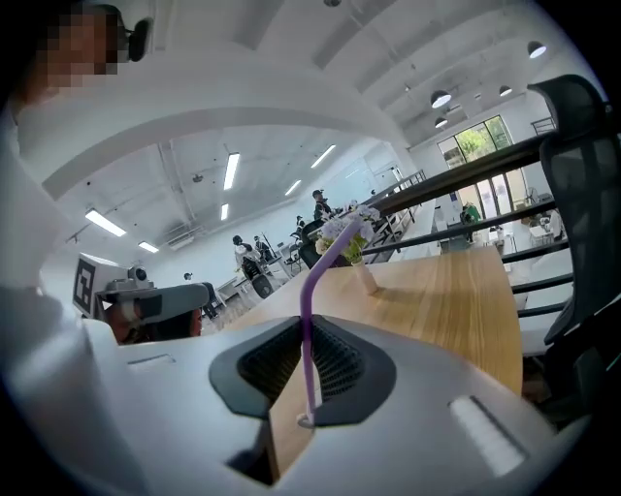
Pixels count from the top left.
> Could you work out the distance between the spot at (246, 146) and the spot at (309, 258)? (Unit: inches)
about 142.4 inches
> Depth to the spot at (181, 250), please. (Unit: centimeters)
about 449.1 centimeters
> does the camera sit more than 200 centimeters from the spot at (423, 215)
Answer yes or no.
yes
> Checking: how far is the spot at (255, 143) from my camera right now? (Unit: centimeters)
about 322.4 centimeters
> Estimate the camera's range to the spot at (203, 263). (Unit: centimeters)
about 486.0 centimeters
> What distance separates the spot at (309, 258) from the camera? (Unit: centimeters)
about 127.6 centimeters
